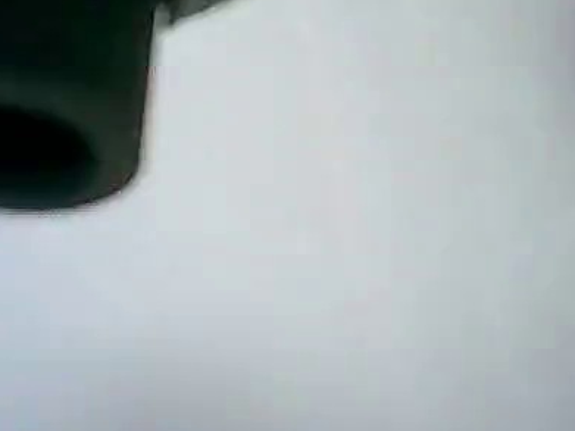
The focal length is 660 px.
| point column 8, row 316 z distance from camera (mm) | 223 |
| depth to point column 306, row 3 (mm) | 181 |
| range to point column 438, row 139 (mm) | 190 |
